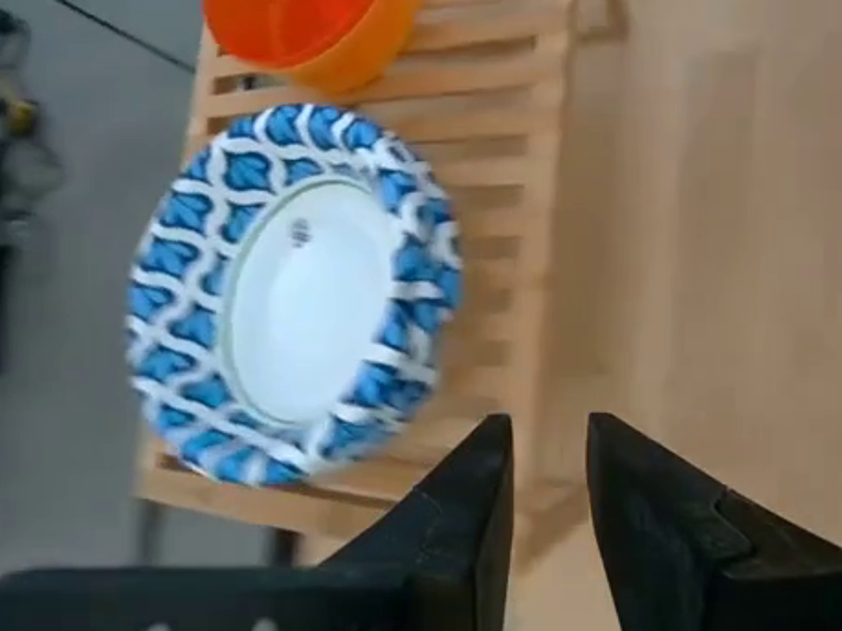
[request] would 0.39 meters of forward travel leave the gripper short of the dish @ <288, 292>
Options: No | Yes
[reply] No
[request] Is the dish @ <288, 292> left or right of the gripper, and by how much?
Options: 0.14 meters to the left | 0.14 meters to the right
[reply] 0.14 meters to the left
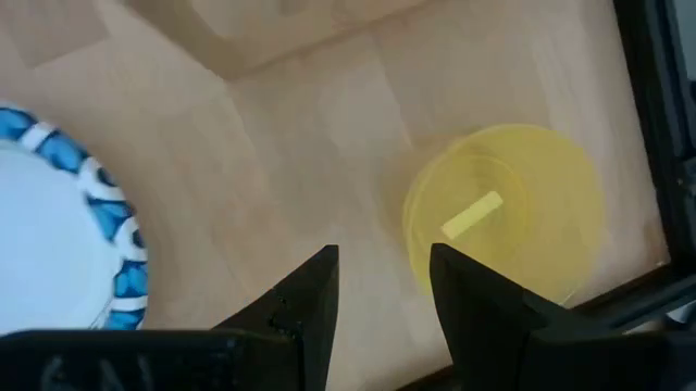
[request] would 0.26 meters of forward travel leave the gripper short of the yellow bowl @ <506, 212>
Options: Yes | No
[reply] No
[request] Is the yellow bowl @ <506, 212> left or right of the gripper, and by how much?
Options: 0.09 meters to the left | 0.09 meters to the right
[reply] 0.09 meters to the right
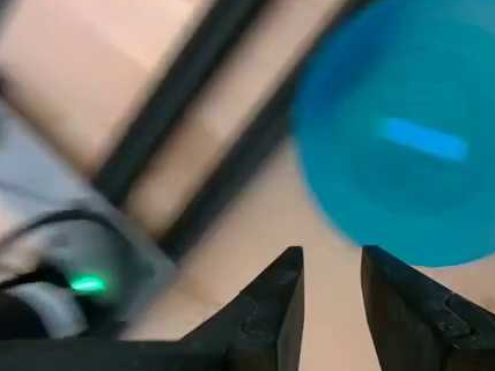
[request] would 0.2 meters of forward travel leave the gripper short of the teal bowl @ <441, 126>
Options: No | Yes
[reply] No
[request] Is the teal bowl @ <441, 126> left or right of the gripper, and by how much?
Options: 0.06 meters to the right | 0.06 meters to the left
[reply] 0.06 meters to the right
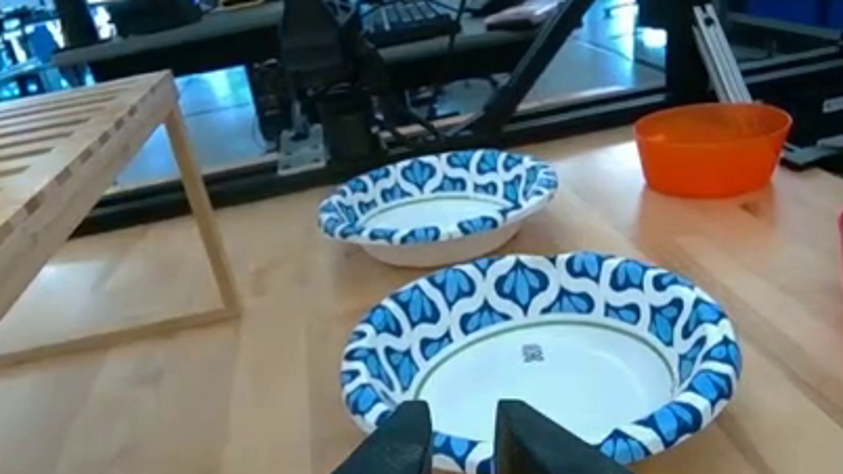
[request] would 0.5 meters of forward travel leave the gripper short of the blue-rimmed dish @ <537, 349>
Options: No | Yes
[reply] No
[request] Is the blue-rimmed dish @ <537, 349> left or right of the gripper, and by how much?
Options: 0.06 meters to the left | 0.06 meters to the right
[reply] 0.06 meters to the right
